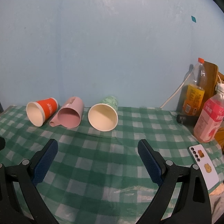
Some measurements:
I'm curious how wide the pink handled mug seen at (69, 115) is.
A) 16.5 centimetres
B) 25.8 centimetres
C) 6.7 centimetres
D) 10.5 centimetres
D
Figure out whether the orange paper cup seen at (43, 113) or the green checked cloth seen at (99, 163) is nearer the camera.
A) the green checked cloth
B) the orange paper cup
A
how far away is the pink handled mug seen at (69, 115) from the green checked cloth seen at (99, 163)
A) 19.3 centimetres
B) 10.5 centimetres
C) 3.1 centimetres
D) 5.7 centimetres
A
